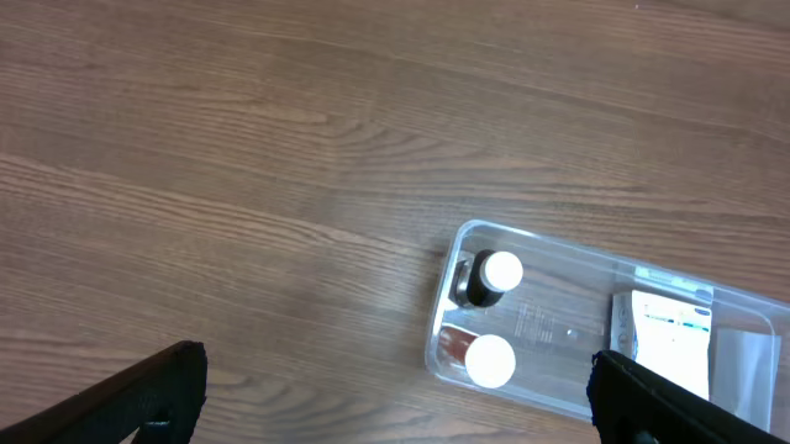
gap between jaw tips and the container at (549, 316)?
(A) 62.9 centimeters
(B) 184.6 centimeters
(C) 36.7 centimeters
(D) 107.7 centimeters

C

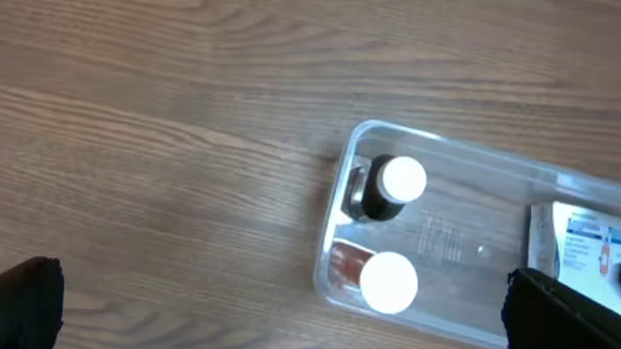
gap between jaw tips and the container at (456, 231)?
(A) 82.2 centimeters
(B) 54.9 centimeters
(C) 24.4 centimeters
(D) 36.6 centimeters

D

